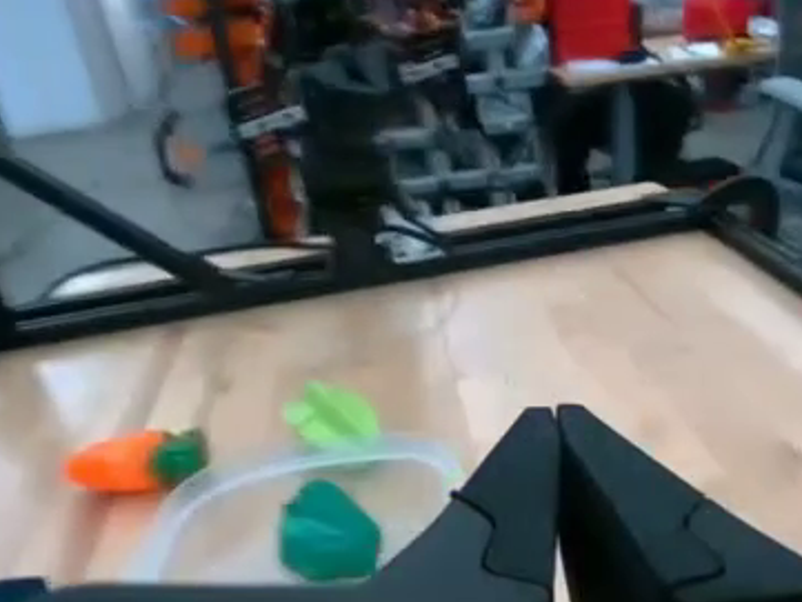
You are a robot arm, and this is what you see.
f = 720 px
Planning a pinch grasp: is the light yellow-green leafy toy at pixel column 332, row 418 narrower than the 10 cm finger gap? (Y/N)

Y

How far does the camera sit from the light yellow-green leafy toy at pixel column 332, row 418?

19 in

